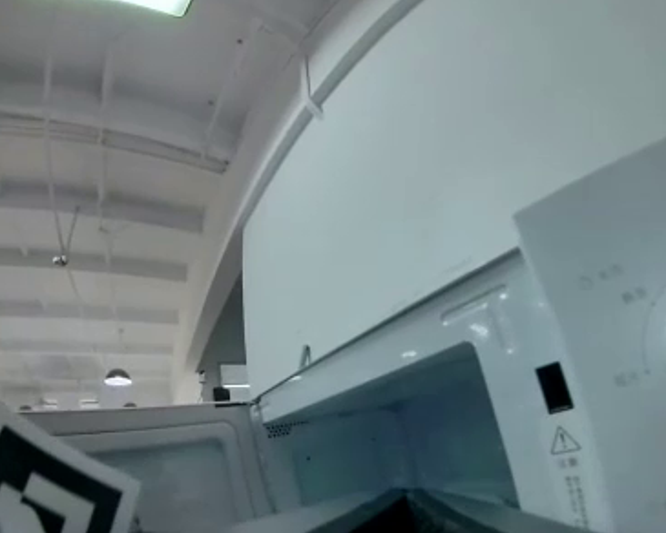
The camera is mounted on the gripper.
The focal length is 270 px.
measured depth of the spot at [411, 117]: 787mm
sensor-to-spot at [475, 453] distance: 298mm
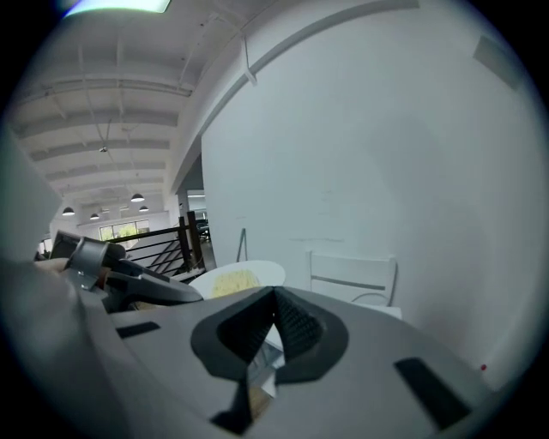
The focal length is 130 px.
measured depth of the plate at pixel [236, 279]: 181mm
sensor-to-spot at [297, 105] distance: 510mm
